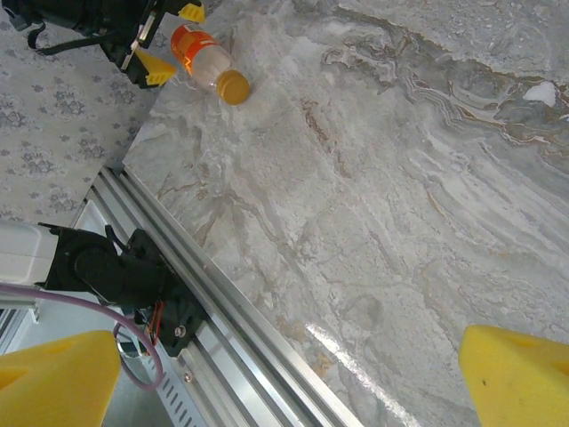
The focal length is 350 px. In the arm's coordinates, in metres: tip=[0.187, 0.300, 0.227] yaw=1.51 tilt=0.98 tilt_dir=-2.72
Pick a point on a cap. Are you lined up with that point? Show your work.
Cap: at (234, 89)
Going straight down, the gripper lands at: (452, 347)
Gap right in the picture ≈ -0.188 m
Gap up in the picture ≈ 0.305 m
Picture right, in the arm's axes = (cos(yaw), sin(yaw)) = (cos(1.51), sin(1.51)) = (0.061, 0.998)
Picture up, in the arm's axes = (-sin(yaw), cos(yaw)) = (-0.998, 0.061)
Move = gap right * picture right + gap up * picture up = -0.188 * (0.061, 0.998) + 0.305 * (-0.998, 0.061) = (-0.316, -0.169) m
Target = tip + move = (0.187, 0.300) + (-0.316, -0.169) = (-0.129, 0.131) m
Length of the move = sqrt((-0.316)^2 + (-0.169)^2) = 0.358 m
Lined up (within 0.02 m)? 0.358 >= 0.02, so no
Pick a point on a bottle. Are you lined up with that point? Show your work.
Bottle: at (208, 62)
Going straight down, the gripper lands at: (452, 347)
Gap right in the picture ≈ -0.217 m
Gap up in the picture ≈ 0.349 m
Picture right, in the arm's axes = (cos(yaw), sin(yaw)) = (cos(1.51), sin(1.51)) = (0.061, 0.998)
Picture up, in the arm's axes = (-sin(yaw), cos(yaw)) = (-0.998, 0.061)
Move = gap right * picture right + gap up * picture up = -0.217 * (0.061, 0.998) + 0.349 * (-0.998, 0.061) = (-0.362, -0.195) m
Target = tip + move = (0.187, 0.300) + (-0.362, -0.195) = (-0.175, 0.105) m
Length of the move = sqrt((-0.362)^2 + (-0.195)^2) = 0.411 m
Lined up (within 0.02 m)? 0.411 >= 0.02, so no
